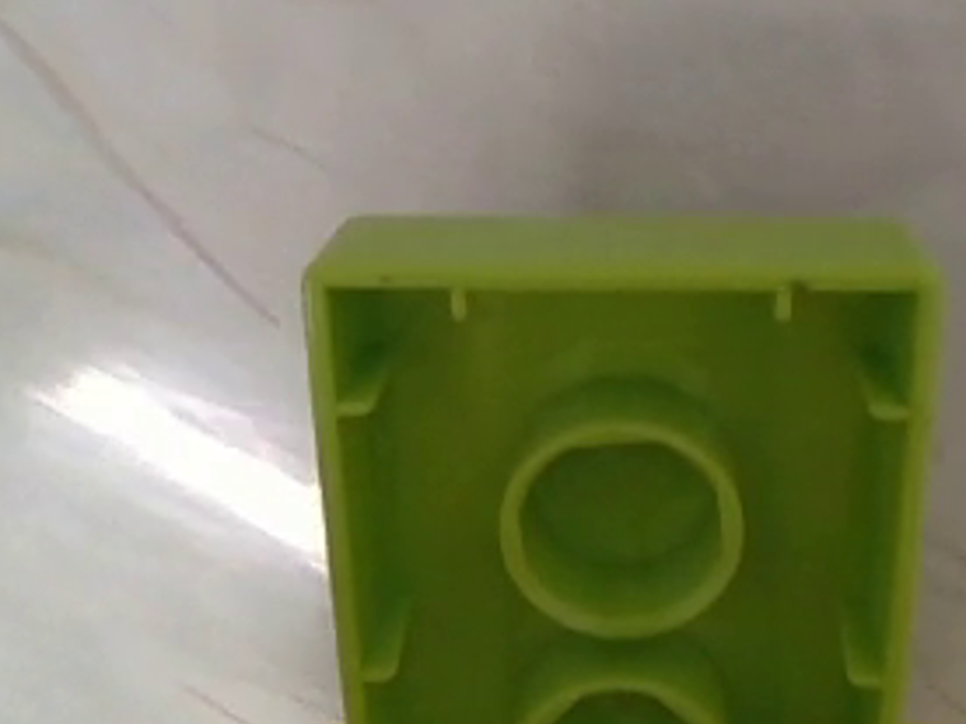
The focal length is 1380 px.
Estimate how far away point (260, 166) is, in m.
0.096
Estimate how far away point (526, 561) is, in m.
0.076
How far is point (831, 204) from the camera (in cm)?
9.2
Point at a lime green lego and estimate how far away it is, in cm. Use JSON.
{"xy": [628, 442], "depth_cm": 7.9}
